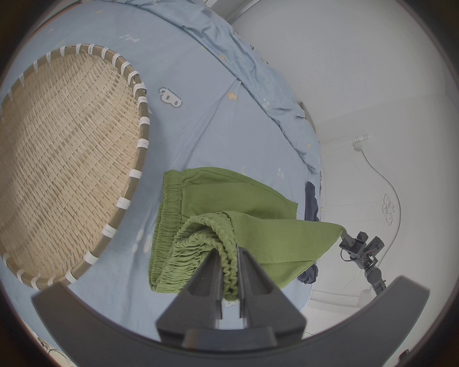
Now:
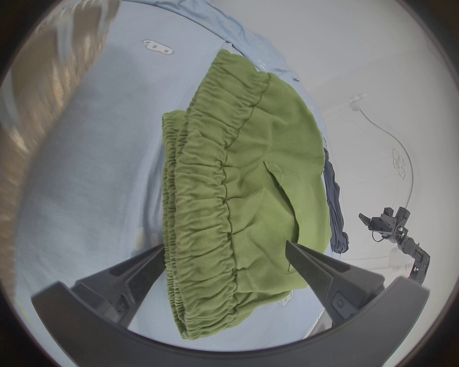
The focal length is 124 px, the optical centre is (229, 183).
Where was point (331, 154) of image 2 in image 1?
[323, 189]
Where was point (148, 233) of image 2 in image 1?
[146, 233]
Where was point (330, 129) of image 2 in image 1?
[328, 164]
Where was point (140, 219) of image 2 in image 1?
[145, 226]
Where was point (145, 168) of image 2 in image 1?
[151, 201]
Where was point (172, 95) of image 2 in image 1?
[173, 152]
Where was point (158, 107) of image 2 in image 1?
[162, 162]
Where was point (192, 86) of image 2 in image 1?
[188, 142]
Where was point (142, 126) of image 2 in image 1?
[152, 176]
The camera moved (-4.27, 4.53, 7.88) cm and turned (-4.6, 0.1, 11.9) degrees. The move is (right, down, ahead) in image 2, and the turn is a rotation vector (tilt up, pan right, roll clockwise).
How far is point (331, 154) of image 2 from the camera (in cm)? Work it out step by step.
In image 1: (323, 189)
Lens distortion: too large to triangulate
Depth ~ 86.6 cm
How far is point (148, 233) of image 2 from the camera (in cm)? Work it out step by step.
In image 1: (146, 233)
Lens distortion: too large to triangulate
Depth ~ 7.0 cm
